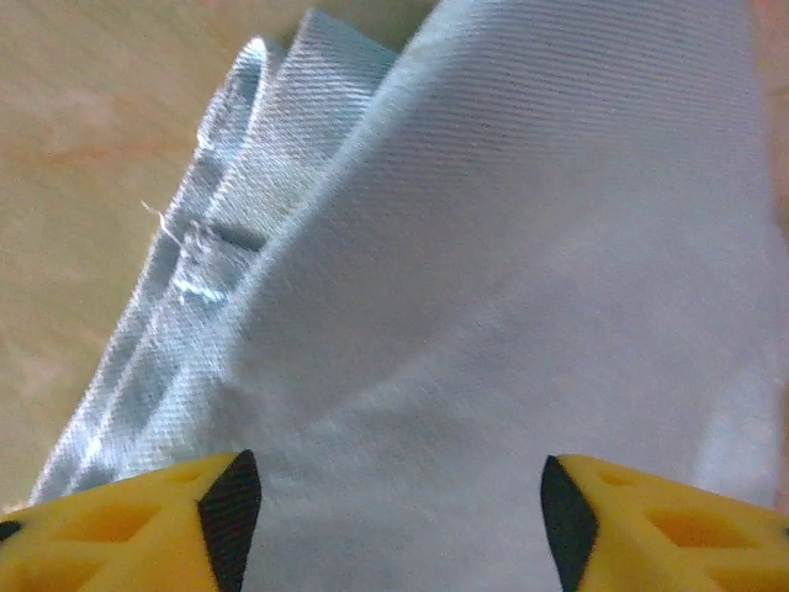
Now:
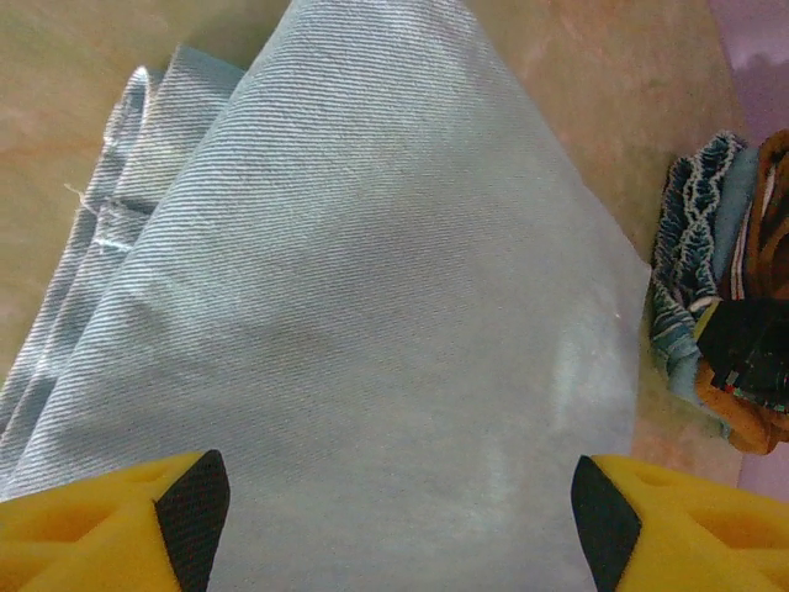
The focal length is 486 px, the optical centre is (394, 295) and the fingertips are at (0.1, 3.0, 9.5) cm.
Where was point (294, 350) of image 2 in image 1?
[421, 447]
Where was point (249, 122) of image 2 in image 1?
[409, 131]
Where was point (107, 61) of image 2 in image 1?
[211, 27]
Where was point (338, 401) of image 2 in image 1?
[470, 513]
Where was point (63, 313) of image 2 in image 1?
[126, 383]
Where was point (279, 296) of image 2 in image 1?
[411, 374]
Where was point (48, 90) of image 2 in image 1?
[130, 67]
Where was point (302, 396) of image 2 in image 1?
[426, 509]
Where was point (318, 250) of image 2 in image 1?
[465, 312]
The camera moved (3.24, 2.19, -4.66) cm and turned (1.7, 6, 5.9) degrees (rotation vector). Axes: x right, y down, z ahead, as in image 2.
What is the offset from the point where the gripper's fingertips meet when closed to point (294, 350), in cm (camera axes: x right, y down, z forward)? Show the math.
Match in image 1: (421, 447)
Lens distortion: small
Without the rotation = (421, 447) rotated by (-1.7, -6, -5.9) degrees = (387, 462)
Shift in y = 462 - 350 = 112 px
Pixels from centre = 462 - 295 = 167 px
Depth = (focal length × move down - pixels from centre × move ahead) / shift = (486 × 2.19 - 167 × (-4.66)) / 112 = (1064.34 - (-778.22)) / 112 = 1842.56 / 112 = 16.5 cm
Right of the camera = (x - centre x) × depth / focal length = (294 - 394) × 16.5 / 486 = -3.4 cm
Down from the camera = (y - centre y) × depth / focal length = (350 - 295) × 16.5 / 486 = 1.9 cm
From the fingertips = (right, down, depth) - fingertips = (-3.4, 1.9, 16.5) - (0.1, 3.0, 9.5) = (-3.5, -1.1, 7.0) cm
Would the fingertips close on that exact spot? no
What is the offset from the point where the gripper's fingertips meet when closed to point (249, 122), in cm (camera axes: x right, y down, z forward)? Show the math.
Match in image 1: (409, 131)
Lens distortion: small
Without the rotation = (409, 131) rotated by (-1.7, -6, -5.9) degrees = (342, 148)
Shift in x = 342 - 249 = 93 px
Pixels from centre = 342 - 394 = -52 px
Depth = (focal length × move right - pixels from centre × move ahead) / shift = (486 × 3.24 - (-52) × (-4.66)) / 93 = (1574.64 - 242.32) / 93 = 1332.32 / 93 = 14.3 cm
Right of the camera = (x - centre x) × depth / focal length = (249 - 394) × 14.3 / 486 = -4.3 cm
Down from the camera = (y - centre y) × depth / focal length = (122 - 295) × 14.3 / 486 = -5.1 cm
From the fingertips = (right, down, depth) - fingertips = (-4.3, -5.1, 14.3) - (0.1, 3.0, 9.5) = (-4.4, -8.1, 4.8) cm
Would the fingertips close on that exact spot? no
